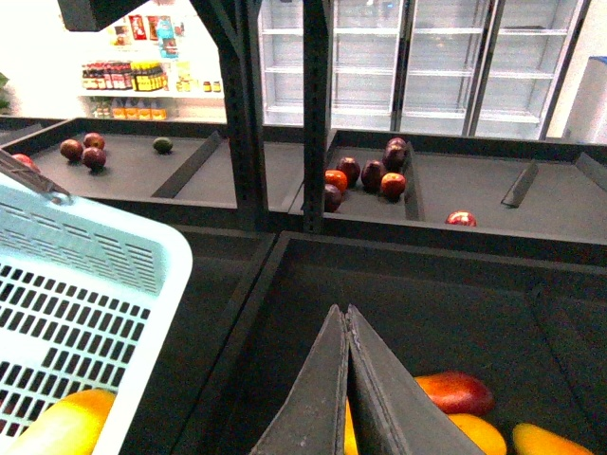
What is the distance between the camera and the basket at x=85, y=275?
~0.452 m
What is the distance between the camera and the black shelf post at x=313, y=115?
~0.763 m
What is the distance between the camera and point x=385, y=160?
~1.280 m
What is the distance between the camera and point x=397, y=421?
~0.063 m
